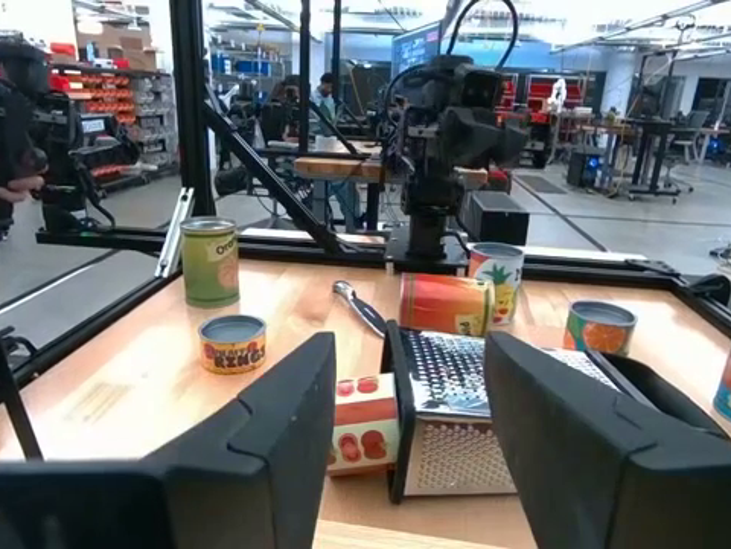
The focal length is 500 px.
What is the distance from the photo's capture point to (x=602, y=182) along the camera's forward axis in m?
5.138

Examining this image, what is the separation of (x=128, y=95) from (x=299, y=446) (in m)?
5.037

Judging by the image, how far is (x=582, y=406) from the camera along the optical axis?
0.070 meters

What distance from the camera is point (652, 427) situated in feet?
0.208

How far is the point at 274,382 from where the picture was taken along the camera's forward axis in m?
0.077

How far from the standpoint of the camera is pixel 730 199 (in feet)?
16.417

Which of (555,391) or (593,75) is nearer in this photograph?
(555,391)

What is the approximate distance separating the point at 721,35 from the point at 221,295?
18.695 feet

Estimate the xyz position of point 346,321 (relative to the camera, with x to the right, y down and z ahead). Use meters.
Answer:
(-0.022, 0.055, 0.585)

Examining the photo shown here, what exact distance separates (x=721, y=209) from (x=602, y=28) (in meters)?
2.130

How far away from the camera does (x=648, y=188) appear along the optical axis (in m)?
5.044

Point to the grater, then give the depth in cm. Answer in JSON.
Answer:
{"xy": [457, 404], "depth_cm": 31.0}

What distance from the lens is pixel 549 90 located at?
4.977 meters

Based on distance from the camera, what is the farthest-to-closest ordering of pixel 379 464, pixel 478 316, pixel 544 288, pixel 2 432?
pixel 544 288 → pixel 478 316 → pixel 2 432 → pixel 379 464

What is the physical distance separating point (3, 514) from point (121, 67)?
196.84 inches

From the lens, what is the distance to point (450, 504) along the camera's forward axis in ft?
1.065

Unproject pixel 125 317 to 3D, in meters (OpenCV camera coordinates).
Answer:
(-0.276, 0.050, 0.572)

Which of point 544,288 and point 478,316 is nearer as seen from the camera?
point 478,316

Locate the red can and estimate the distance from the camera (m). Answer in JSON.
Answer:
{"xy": [443, 304], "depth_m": 0.527}
